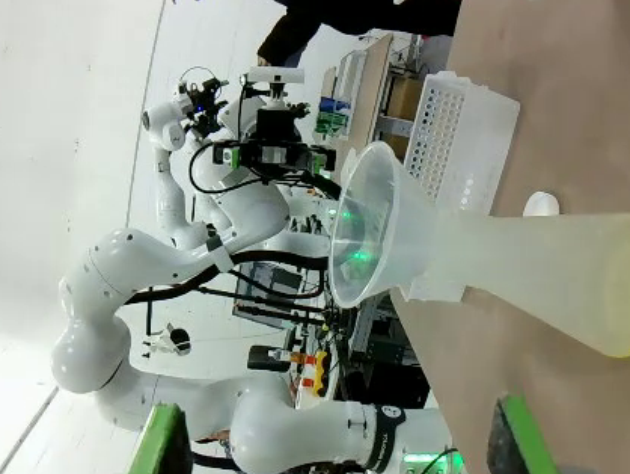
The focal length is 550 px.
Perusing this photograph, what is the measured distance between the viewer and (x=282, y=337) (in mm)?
4499

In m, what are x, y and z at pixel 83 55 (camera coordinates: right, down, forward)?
(-1.777, -1.416, 3.787)

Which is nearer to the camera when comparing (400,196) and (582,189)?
(400,196)

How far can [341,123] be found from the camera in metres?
2.158

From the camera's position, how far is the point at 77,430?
3.429 m

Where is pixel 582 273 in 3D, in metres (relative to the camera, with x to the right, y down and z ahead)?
(0.165, 0.021, 0.308)

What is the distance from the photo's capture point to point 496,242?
0.309 meters

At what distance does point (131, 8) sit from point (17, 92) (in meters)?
1.152

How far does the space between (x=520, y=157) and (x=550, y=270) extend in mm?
321

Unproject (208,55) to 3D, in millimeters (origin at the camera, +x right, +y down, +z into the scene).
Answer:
(-792, -1364, 3876)

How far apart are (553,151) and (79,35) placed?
408.1cm

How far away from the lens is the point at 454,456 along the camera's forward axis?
0.871 metres

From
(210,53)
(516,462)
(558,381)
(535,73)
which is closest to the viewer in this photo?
(516,462)

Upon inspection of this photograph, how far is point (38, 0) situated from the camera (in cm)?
359.1

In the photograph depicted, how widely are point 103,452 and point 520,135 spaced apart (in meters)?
3.577

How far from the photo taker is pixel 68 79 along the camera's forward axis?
12.580ft

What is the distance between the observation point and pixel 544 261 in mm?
309

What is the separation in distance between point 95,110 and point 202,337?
2033 millimetres

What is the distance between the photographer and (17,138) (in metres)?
3.928

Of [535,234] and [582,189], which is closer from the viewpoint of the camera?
[535,234]

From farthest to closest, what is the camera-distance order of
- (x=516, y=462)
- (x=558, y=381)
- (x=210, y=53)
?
(x=210, y=53) → (x=558, y=381) → (x=516, y=462)

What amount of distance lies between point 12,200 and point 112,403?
3.949 meters

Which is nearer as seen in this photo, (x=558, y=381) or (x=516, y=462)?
(x=516, y=462)
